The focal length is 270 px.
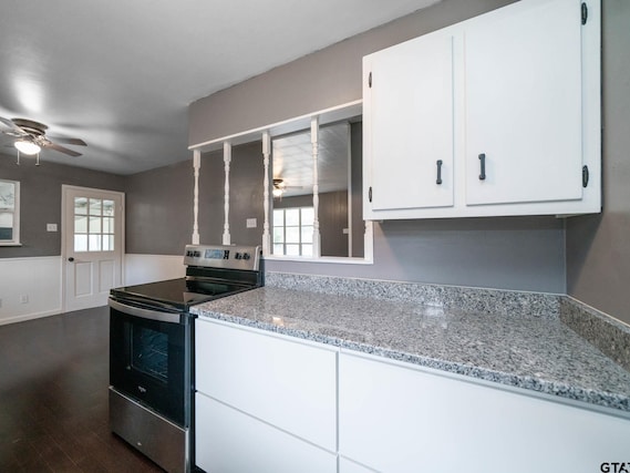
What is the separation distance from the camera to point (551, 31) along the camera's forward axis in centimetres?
94

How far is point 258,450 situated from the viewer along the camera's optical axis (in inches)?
42.9

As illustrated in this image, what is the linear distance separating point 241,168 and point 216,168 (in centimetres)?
48

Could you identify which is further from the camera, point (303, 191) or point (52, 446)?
point (303, 191)

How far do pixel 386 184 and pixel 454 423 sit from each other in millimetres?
869

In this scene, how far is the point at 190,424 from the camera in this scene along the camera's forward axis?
1.27 meters

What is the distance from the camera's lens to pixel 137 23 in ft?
4.66

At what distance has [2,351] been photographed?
2.66 m

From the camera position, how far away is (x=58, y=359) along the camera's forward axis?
2.52 m

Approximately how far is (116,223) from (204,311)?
4846 millimetres

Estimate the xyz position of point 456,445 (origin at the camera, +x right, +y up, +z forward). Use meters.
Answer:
(0.38, -0.57, 0.76)

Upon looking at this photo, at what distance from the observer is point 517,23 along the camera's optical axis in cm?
98

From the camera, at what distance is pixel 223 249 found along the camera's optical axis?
1.91 meters

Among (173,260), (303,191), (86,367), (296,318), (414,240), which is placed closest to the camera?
(296,318)

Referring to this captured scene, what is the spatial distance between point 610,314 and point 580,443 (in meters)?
0.41

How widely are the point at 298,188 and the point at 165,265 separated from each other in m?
3.12

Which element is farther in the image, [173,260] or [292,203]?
[292,203]

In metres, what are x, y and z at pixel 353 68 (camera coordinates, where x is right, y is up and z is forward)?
(0.21, 0.96, 1.55)

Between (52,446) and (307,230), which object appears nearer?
(52,446)

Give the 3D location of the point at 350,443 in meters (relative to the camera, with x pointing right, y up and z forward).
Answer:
(0.11, -0.68, 0.90)

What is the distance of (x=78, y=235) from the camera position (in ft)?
14.1

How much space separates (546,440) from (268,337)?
33.0 inches

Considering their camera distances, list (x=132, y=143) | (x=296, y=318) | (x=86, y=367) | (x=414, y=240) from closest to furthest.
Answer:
(x=296, y=318) < (x=414, y=240) < (x=86, y=367) < (x=132, y=143)
